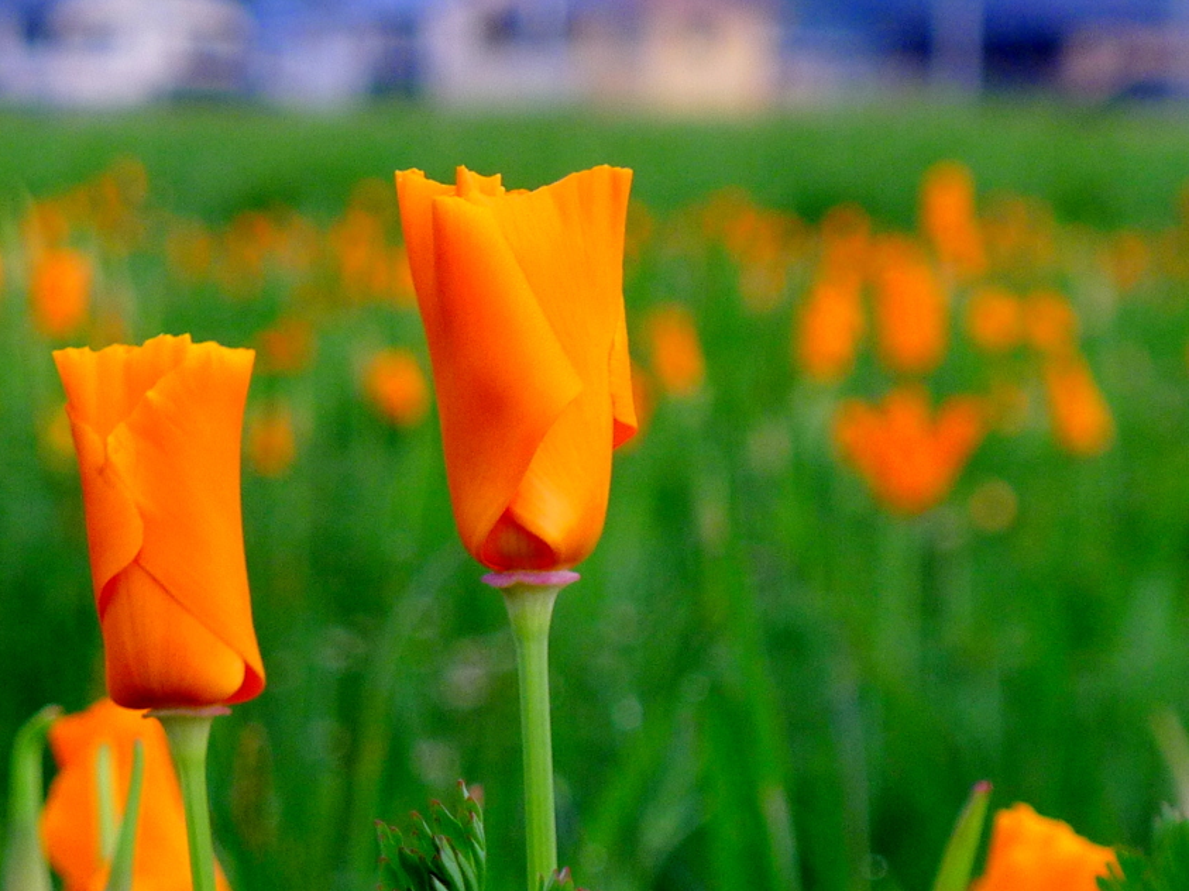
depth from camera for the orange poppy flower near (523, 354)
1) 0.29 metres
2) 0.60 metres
1

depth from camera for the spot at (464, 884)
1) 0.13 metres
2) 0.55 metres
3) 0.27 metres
3

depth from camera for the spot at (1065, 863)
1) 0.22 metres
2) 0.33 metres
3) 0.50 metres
2

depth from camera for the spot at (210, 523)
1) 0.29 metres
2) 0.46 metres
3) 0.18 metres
1

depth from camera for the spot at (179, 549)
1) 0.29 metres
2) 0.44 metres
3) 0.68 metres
1

